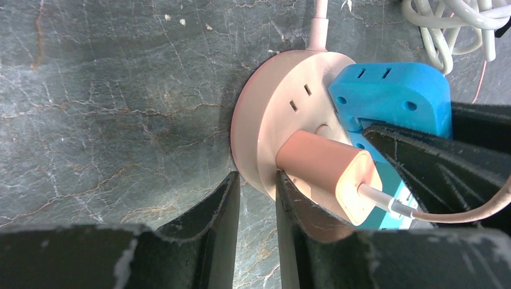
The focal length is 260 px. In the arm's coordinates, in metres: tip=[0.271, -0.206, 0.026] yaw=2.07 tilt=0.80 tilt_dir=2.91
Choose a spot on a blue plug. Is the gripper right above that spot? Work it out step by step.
Blue plug: pixel (391, 96)
Going straight down, the gripper lands at: (256, 177)
Error right in the image ≈ 0.043 m
Error up in the image ≈ 0.048 m
Image right, in the arm's axes = (cos(yaw), sin(yaw)) = (cos(2.07), sin(2.07)) = (-0.479, 0.878)
Image up, in the arm's axes = (-sin(yaw), cos(yaw)) = (-0.878, -0.479)
Move = error right × image right + error up × image up = 0.043 × (-0.479, 0.878) + 0.048 × (-0.878, -0.479) = (-0.063, 0.015) m
New position = tip + move = (0.271, -0.206) + (-0.063, 0.015) = (0.208, -0.191) m
Distance to move = √((-0.063)² + 0.015²) = 0.065 m
Lined up (within 0.02 m)? 0.065 ≥ 0.02, so no
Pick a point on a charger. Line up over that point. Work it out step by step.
Charger: pixel (328, 171)
Going straight down, the gripper lands at: (256, 177)
Error right in the image ≈ 0.012 m
Error up in the image ≈ 0.016 m
Image right, in the arm's axes = (cos(yaw), sin(yaw)) = (cos(2.07), sin(2.07)) = (-0.479, 0.878)
Image up, in the arm's axes = (-sin(yaw), cos(yaw)) = (-0.878, -0.479)
Move = error right × image right + error up × image up = 0.012 × (-0.479, 0.878) + 0.016 × (-0.878, -0.479) = (-0.020, 0.003) m
New position = tip + move = (0.271, -0.206) + (-0.020, 0.003) = (0.251, -0.203) m
Distance to move = √((-0.020)² + 0.003²) = 0.02022 m
Lined up before moving (within 0.02 m)? 0.02022 ≥ 0.02, so no
